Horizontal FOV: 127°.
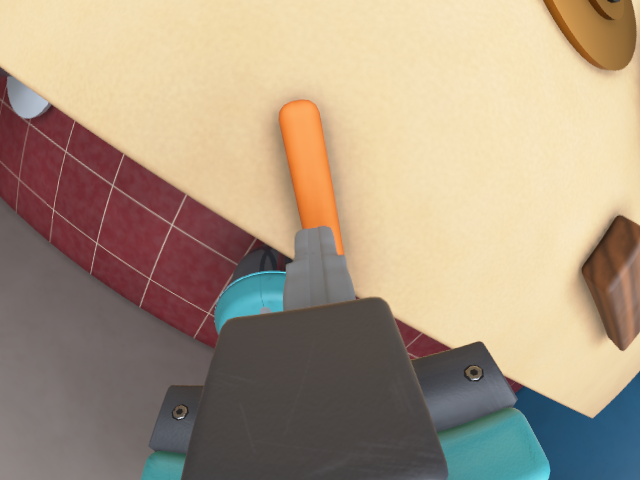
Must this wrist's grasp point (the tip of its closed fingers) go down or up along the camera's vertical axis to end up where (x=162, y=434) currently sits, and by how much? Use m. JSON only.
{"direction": "down", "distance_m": 0.044}

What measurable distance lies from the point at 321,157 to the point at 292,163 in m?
0.02

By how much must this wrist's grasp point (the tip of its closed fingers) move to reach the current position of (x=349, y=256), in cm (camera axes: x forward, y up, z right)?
(6.2, -1.3, 2.7)

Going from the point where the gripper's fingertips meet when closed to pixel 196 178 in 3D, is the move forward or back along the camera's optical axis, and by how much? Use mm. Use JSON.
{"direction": "forward", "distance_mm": 28}

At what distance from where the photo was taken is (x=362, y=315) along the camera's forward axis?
1.80 inches

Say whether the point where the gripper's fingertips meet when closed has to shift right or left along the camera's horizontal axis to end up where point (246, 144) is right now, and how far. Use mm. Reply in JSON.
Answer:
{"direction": "left", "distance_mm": 48}

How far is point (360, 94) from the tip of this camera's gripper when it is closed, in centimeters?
10.4

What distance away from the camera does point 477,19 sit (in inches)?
5.90

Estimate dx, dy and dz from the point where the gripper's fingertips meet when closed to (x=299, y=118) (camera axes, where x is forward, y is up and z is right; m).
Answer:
(-0.009, 0.072, -0.009)

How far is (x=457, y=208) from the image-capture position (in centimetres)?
21.7

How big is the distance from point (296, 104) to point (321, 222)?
3.04 inches

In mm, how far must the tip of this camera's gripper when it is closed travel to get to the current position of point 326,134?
76

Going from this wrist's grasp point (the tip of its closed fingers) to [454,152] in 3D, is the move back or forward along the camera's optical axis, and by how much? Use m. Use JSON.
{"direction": "forward", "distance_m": 0.028}

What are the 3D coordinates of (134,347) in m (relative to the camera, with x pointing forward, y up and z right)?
(0.973, -0.450, -0.776)

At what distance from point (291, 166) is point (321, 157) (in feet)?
0.06

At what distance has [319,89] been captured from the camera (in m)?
0.17

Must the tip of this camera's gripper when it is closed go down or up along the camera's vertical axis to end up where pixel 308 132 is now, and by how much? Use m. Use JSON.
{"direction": "up", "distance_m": 0.064}

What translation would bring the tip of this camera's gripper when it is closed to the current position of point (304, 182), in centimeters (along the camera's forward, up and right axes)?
(0.8, 3.6, -0.7)

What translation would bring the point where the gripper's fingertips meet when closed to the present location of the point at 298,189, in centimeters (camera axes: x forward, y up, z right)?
(1.2, 3.2, -1.1)

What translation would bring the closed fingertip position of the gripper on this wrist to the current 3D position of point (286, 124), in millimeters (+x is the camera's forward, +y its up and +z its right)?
(-7, 69, -17)
